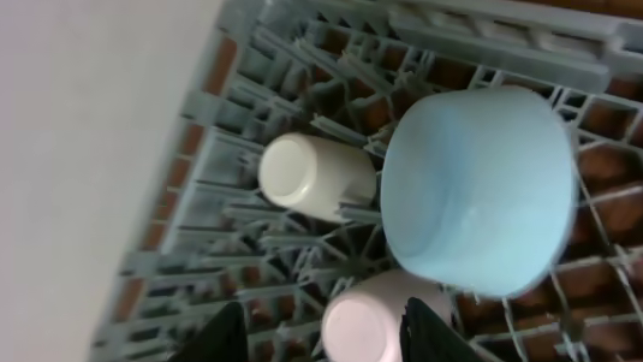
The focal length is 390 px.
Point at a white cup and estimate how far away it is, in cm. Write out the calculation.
Pixel: (302, 172)
Opposite edges: (306, 214), (328, 139)
Size in the image = √((328 - 306)² + (214 - 139)²) = 78 px
Actual size ≈ 6.4 cm
Distance from the camera = focal length × actual size / size in the image = 390 × 6.4 / 78 = 32.0 cm
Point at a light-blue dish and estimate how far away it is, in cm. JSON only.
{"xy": [478, 193], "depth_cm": 17.4}
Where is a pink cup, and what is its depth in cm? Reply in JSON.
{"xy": [370, 330], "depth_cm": 24.2}
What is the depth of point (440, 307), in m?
0.30
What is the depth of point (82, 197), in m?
0.49
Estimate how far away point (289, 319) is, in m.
0.40
